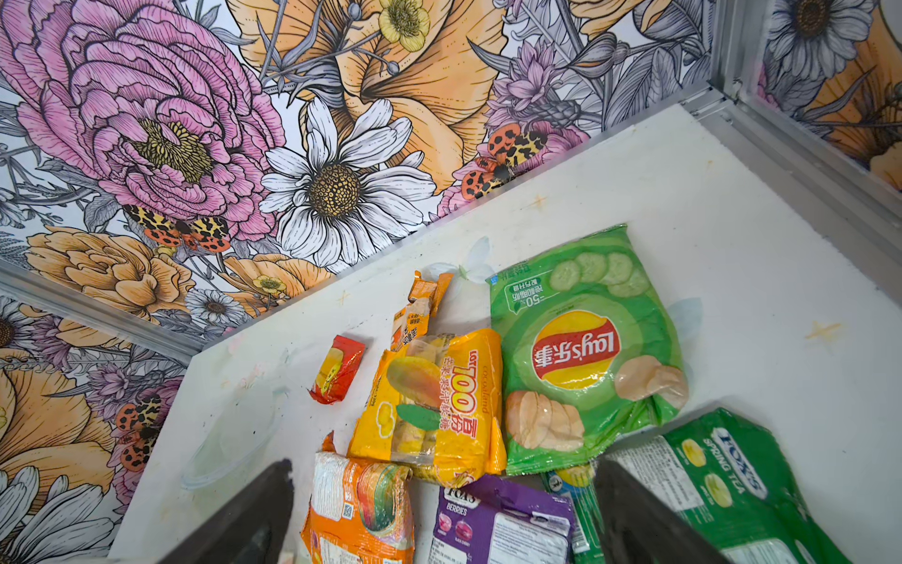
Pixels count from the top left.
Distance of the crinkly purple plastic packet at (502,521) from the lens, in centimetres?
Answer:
26.1 cm
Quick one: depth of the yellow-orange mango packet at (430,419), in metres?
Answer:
0.316 m
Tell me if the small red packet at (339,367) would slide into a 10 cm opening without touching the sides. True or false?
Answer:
true
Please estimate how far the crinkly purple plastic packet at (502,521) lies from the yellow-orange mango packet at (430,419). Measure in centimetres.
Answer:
10.2 cm
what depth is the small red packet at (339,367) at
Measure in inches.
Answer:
18.2 in
